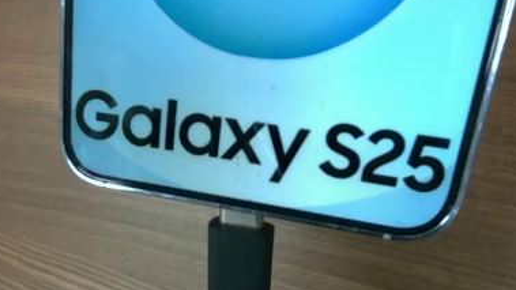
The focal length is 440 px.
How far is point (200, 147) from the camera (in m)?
0.074
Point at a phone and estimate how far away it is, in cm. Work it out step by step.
Location: (278, 70)
Edges: (63, 93), (490, 93)
Span in the image = 490 - 63 = 427 px
Actual span ≈ 6.8 cm
Distance = focal length * actual span / span in the image = 440 * 6.8 / 427 = 7.0 cm
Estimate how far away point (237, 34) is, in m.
0.069
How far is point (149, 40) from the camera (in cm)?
7.2
